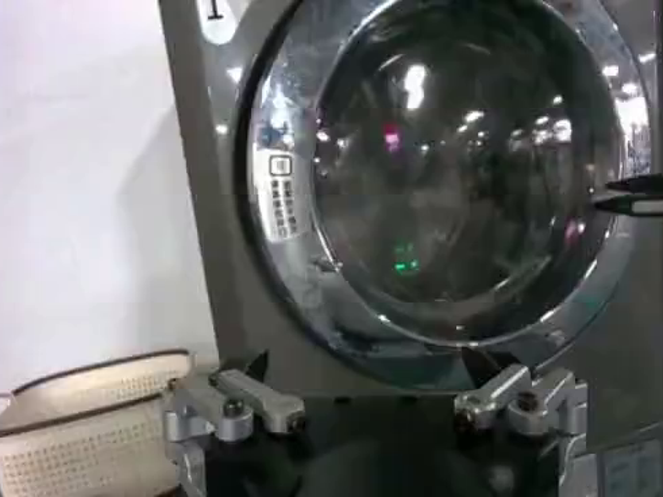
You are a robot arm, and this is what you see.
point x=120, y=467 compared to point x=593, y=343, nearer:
Point x=593, y=343
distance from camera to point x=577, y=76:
56.9 centimetres
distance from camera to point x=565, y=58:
56.5 centimetres
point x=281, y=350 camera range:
58.0 centimetres
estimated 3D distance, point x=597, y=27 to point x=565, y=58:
4.7 centimetres
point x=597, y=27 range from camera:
54.0 centimetres
